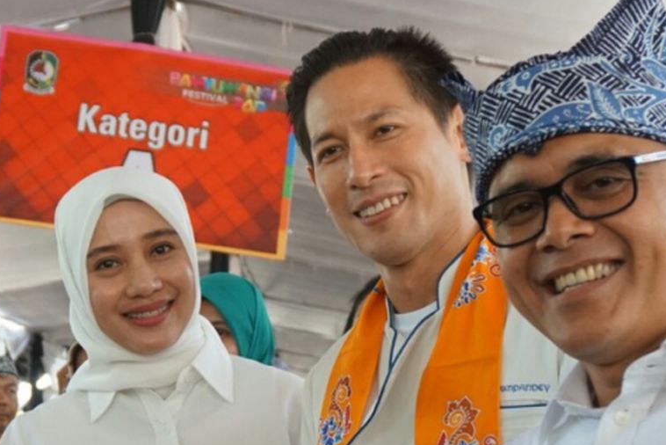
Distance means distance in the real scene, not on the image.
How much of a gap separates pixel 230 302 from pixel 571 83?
2.00 metres

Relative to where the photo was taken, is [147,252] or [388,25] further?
[388,25]

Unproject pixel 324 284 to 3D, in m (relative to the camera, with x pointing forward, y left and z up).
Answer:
(12.47, 0.09, -0.70)

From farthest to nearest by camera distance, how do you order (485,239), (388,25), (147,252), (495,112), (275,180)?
(388,25) → (275,180) → (147,252) → (485,239) → (495,112)

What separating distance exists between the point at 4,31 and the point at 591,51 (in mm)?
3625

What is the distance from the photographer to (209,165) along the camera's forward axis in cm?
461

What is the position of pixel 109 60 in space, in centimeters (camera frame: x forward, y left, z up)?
(464, 94, 68)

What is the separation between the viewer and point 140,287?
2320 mm

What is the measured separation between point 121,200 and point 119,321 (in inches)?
10.7

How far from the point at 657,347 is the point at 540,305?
0.15 metres

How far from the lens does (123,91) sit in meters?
4.63

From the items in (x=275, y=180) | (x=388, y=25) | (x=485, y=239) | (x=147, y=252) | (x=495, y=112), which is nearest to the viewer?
(x=495, y=112)

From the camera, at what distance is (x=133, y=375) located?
92.0 inches

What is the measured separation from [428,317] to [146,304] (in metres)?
0.66

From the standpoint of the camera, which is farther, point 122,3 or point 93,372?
point 122,3

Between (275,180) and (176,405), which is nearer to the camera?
(176,405)

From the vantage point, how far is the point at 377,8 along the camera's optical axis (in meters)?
5.77

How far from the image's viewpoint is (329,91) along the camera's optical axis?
6.91ft

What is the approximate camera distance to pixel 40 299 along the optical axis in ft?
47.2

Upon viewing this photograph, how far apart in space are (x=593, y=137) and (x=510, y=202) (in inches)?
5.2

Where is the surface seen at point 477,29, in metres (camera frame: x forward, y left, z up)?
(5.80, -0.74, 0.99)

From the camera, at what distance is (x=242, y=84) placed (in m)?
4.75

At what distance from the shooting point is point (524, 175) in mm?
1398
